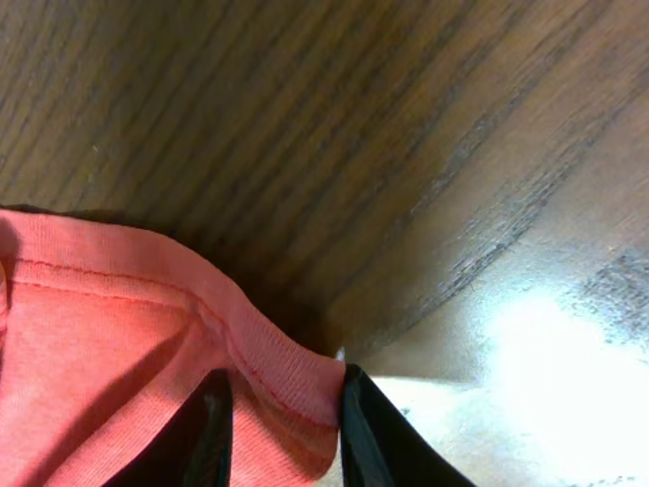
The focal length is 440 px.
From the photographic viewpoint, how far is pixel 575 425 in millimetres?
102

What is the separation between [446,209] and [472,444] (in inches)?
2.27

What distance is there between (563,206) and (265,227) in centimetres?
5.9

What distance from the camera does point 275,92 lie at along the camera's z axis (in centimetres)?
8.8

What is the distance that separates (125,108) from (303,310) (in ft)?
0.197

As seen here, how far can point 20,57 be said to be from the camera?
9.1cm

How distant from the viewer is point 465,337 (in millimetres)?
99

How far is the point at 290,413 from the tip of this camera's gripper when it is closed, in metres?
0.003

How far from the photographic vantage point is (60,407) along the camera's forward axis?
0.367 feet

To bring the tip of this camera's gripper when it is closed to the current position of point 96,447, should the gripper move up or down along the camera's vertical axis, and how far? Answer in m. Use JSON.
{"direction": "down", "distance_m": 0.019}

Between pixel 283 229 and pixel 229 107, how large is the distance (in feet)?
0.092

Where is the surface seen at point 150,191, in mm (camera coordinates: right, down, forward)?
(-40, -12, 97)

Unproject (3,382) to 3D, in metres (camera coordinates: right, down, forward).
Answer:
(-0.087, 0.038, 0.111)

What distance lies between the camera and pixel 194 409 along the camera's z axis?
2.81 inches

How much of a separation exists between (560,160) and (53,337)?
0.122 m

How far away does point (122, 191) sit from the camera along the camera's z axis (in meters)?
0.098

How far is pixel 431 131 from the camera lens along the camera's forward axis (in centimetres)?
8.7

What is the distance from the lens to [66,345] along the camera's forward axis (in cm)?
10.6

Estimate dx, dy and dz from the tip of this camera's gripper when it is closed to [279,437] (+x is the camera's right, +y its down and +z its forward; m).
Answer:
(-0.001, 0.008, 0.000)

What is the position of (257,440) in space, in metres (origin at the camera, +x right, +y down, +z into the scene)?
(-0.015, 0.043, 0.095)

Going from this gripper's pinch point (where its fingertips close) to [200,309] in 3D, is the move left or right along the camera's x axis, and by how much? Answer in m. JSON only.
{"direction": "left", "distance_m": 0.019}
